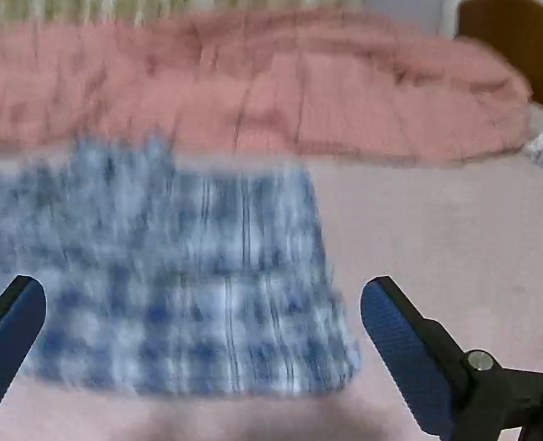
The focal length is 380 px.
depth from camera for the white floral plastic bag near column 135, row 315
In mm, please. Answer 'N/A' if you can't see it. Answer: N/A
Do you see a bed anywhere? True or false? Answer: True.
